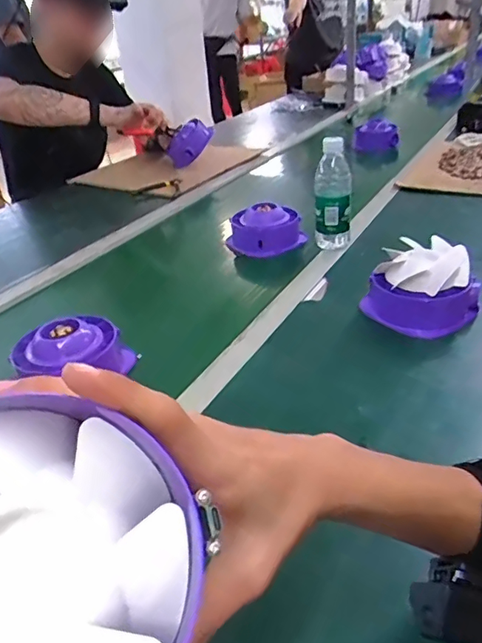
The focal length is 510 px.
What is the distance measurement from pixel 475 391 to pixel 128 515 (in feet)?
1.549

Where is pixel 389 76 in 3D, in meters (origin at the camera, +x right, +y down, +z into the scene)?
(0.612, -1.012, 2.110)

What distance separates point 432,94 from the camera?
83.81 inches

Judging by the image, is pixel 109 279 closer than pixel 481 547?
No

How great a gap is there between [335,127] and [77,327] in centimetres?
133.8

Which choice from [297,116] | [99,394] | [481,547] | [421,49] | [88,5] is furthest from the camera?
[421,49]

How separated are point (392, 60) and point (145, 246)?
1.434 meters

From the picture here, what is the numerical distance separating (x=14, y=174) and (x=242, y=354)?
108.2cm

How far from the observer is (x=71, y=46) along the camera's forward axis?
145.2 cm

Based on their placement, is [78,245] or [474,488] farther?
[78,245]

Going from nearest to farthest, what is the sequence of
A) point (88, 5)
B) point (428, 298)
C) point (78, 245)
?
point (428, 298) < point (78, 245) < point (88, 5)

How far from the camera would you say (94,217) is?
43.24 inches

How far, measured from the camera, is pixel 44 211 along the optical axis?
4.758 feet

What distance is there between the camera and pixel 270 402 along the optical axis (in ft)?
1.865

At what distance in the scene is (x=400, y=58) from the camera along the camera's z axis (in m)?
2.229

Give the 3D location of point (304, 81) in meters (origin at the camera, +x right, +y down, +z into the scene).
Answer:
(0.268, -1.005, 2.140)

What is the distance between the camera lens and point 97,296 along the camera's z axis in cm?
160.4

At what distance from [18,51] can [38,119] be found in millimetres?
377

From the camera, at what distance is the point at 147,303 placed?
1680mm

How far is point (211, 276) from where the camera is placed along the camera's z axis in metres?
1.668

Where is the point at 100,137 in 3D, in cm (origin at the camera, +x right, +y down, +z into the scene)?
(-35.9, -47.3, 131.0)

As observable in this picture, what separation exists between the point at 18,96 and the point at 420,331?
1072 millimetres

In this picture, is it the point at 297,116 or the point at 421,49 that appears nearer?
the point at 297,116
